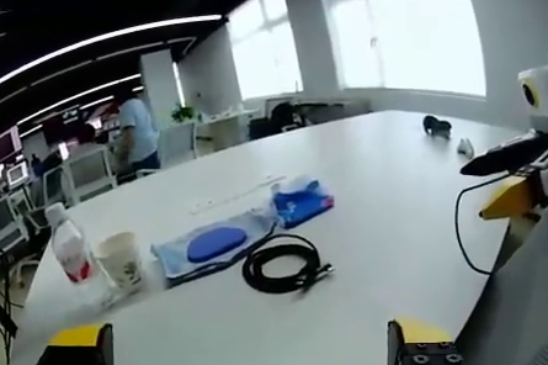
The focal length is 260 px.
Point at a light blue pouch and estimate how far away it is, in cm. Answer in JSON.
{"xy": [259, 221], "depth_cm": 48.3}
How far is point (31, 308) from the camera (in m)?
0.376
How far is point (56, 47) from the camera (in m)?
2.623
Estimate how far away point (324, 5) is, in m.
2.183
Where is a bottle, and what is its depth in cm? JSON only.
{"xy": [73, 252], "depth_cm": 31.3}
